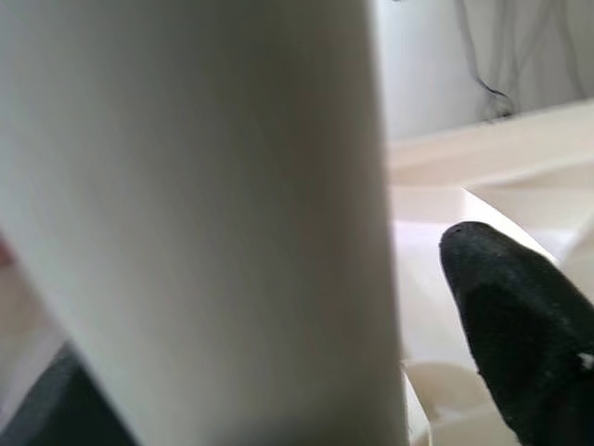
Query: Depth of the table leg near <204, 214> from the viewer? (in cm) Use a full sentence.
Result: From where the picture was taken, the table leg near <204, 214> is about 4.7 cm away.
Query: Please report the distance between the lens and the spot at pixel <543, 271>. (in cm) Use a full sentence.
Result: The distance between the lens and the spot at pixel <543, 271> is 6.5 cm.
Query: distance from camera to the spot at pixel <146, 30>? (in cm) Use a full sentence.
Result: The distance between the lens and the spot at pixel <146, 30> is 4.2 cm.
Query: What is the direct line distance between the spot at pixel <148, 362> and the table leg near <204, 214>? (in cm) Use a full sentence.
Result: The segment joining the spot at pixel <148, 362> and the table leg near <204, 214> has a length of 2.6 cm.
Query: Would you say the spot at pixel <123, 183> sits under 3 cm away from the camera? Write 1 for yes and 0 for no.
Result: 0
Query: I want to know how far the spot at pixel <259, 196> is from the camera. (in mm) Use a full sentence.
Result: From the lens, the spot at pixel <259, 196> is about 48 mm away.
